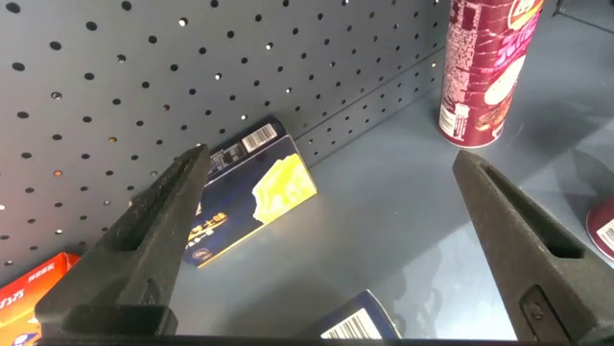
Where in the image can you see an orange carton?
(27, 298)

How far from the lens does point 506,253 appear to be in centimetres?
9.2

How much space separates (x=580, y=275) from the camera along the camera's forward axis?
7.2cm

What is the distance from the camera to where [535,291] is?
80mm

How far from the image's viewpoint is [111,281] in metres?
0.069

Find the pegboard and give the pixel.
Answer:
(114, 66)
